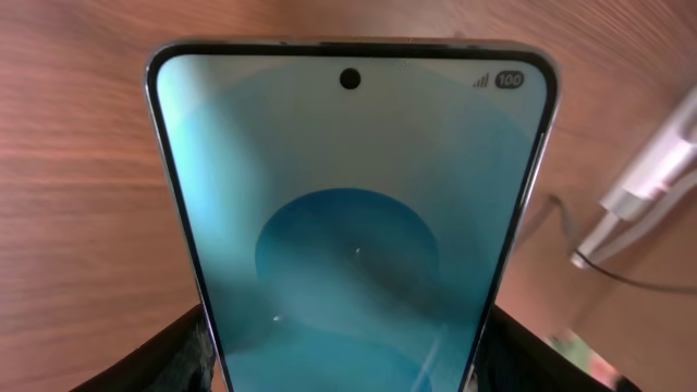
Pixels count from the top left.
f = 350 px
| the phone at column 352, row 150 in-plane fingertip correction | 0.2 cm to the right and 5.2 cm up |
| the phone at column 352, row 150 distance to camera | 6.4 cm |
